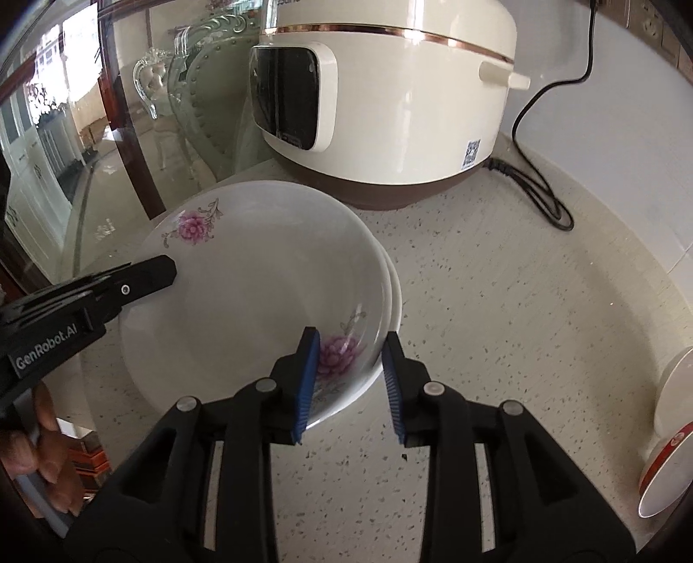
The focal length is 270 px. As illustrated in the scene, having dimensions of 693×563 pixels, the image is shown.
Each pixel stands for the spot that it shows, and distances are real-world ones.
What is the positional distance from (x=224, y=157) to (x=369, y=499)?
2.209 ft

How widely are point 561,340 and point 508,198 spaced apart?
0.18m

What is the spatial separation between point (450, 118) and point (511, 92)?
0.24 meters

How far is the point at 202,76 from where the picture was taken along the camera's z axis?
37.0 cm

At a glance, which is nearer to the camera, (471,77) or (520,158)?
(471,77)

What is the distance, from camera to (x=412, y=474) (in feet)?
0.37

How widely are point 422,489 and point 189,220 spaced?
219 millimetres

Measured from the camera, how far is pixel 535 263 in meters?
0.21

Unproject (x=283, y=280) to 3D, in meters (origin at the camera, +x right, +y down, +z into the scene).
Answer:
(-0.043, 0.004, 0.169)

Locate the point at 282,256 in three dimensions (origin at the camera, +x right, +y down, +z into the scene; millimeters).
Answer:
(-44, -12, 173)

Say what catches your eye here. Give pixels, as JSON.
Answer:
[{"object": "red band", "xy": [656, 462]}]

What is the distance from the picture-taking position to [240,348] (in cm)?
15.0

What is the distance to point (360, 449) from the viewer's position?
12.1 centimetres

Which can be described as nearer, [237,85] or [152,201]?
[152,201]

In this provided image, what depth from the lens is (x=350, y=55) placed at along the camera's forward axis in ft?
0.40

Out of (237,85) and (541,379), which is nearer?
(541,379)

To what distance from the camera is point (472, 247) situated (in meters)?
0.21

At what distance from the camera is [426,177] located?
0.20 m
